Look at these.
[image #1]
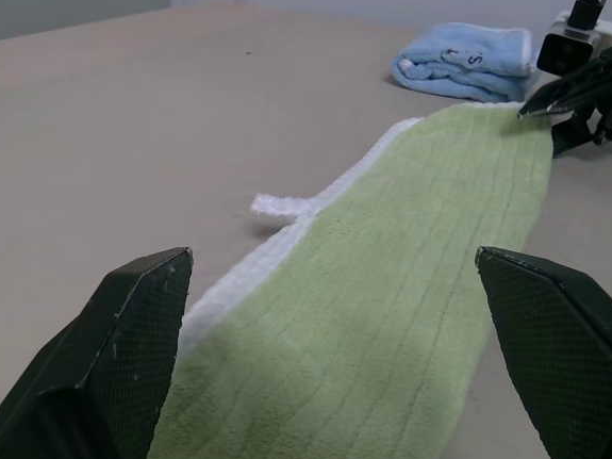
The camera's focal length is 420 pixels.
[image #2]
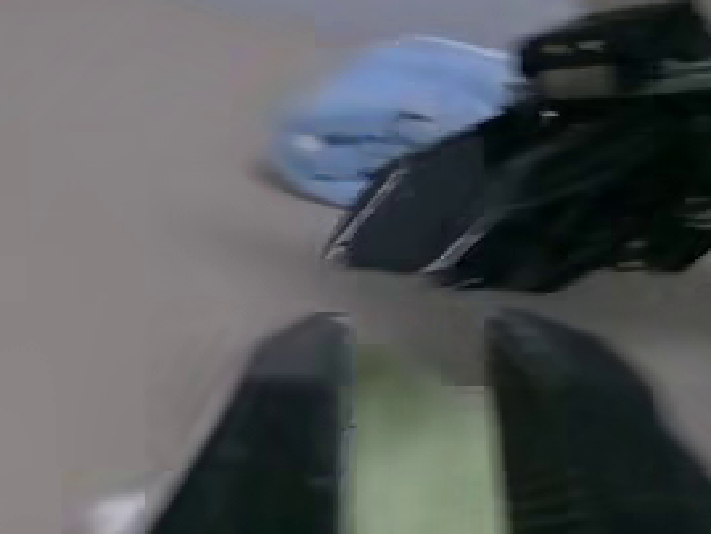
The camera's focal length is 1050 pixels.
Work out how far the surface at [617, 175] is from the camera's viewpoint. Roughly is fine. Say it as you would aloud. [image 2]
twenty-eight centimetres
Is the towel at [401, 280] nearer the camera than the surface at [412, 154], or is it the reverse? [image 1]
the towel at [401, 280]
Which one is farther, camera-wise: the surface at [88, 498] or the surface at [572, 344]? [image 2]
the surface at [88, 498]
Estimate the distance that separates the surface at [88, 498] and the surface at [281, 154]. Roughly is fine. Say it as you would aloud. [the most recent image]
twenty-six centimetres
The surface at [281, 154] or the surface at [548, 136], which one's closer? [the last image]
the surface at [548, 136]
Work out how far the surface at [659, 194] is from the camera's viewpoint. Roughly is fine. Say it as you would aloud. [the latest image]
twenty-nine centimetres
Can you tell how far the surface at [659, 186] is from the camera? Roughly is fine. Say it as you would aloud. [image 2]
twenty-eight centimetres
